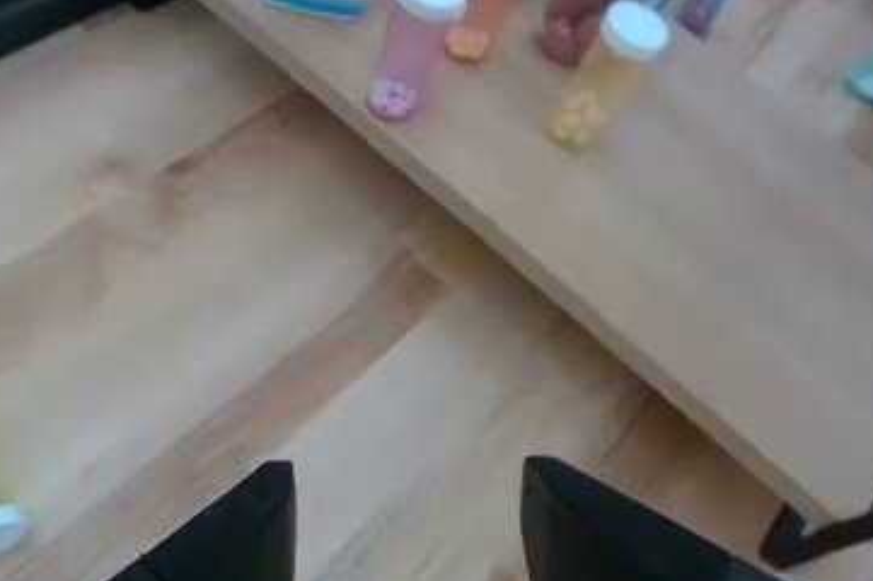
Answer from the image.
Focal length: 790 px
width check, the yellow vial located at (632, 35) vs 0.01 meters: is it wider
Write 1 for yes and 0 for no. 1
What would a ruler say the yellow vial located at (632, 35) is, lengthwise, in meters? 0.064 meters
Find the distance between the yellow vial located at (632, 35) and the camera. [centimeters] 30.0 centimeters
